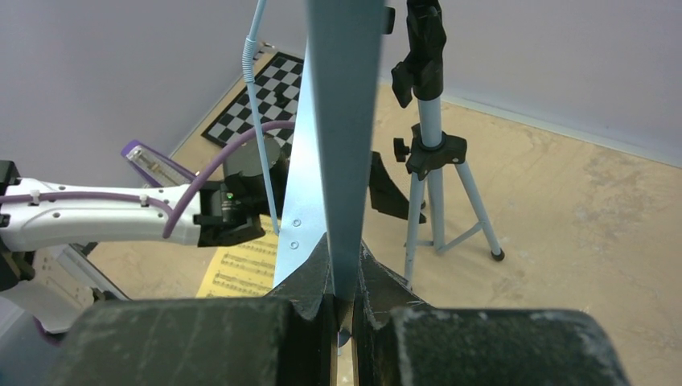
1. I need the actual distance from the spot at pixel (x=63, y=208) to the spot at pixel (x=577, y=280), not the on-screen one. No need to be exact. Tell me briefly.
They're about 27 in apart.
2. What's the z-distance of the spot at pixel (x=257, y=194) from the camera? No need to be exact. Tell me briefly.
Looks like 16 in.
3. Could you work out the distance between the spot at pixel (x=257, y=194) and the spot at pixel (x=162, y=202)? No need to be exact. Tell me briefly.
It's about 4 in.
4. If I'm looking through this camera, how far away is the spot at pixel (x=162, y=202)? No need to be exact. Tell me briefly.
The spot at pixel (x=162, y=202) sits about 15 in away.
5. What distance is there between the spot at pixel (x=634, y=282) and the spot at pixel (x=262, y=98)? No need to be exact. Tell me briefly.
Straight line: 33 in.
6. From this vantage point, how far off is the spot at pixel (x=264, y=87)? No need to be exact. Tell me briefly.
Around 35 in.
